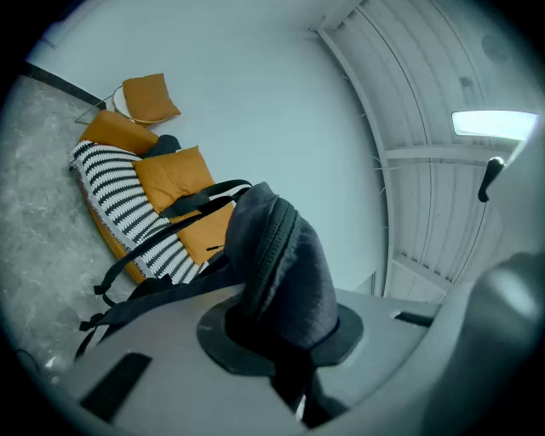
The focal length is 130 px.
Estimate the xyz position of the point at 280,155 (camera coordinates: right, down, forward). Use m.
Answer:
(0.077, -0.595, 1.163)

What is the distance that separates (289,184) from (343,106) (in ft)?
4.007

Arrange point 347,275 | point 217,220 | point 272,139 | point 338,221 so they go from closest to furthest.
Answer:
1. point 217,220
2. point 272,139
3. point 338,221
4. point 347,275

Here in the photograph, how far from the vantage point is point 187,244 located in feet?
2.712

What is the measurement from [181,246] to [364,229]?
7.186 ft

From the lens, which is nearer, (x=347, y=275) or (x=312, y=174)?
(x=312, y=174)

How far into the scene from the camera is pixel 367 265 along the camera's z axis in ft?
6.391

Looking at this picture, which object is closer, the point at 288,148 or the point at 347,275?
the point at 288,148

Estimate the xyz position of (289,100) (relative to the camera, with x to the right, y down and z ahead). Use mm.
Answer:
(176, -1189, 1030)

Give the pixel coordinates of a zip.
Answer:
[268, 255]

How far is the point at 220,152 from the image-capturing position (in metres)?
1.035

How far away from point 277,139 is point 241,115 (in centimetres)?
40.4

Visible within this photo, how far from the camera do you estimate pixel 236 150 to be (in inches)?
41.74

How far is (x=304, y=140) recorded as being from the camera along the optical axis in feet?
3.846

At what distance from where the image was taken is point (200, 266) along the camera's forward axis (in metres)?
0.878

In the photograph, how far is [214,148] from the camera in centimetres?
101.0

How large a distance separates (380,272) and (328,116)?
309.7 cm

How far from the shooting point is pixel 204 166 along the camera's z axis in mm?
933
